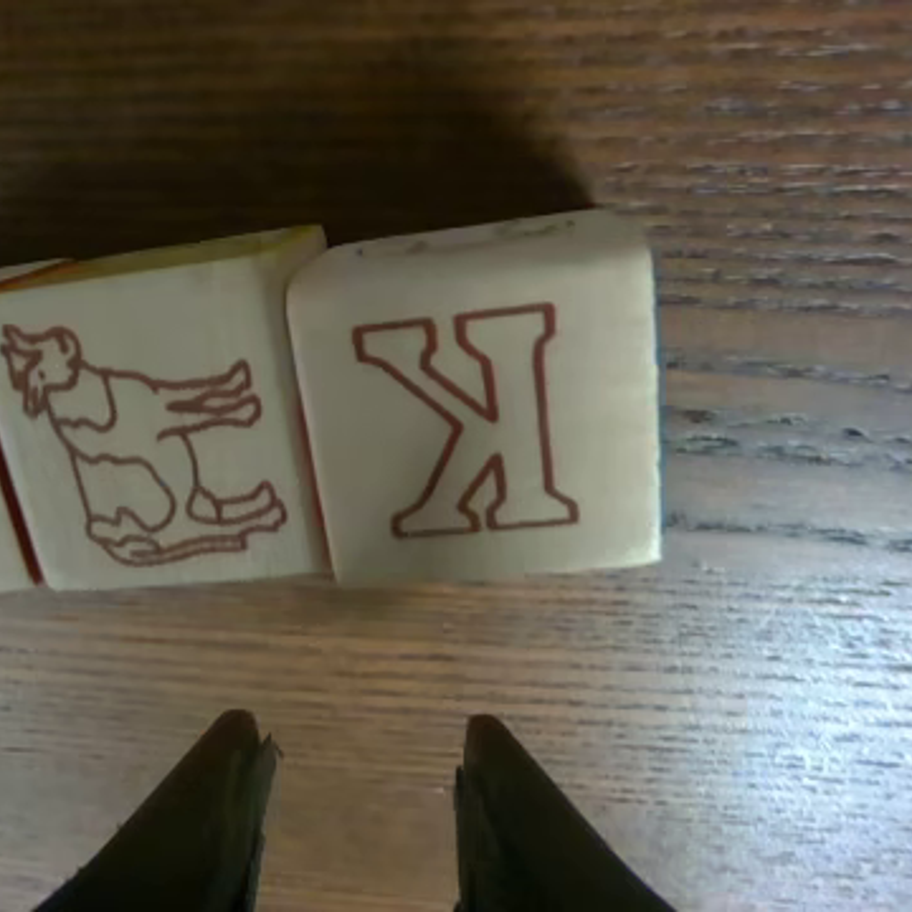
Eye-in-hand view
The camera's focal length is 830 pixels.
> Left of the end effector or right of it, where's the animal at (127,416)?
Left.
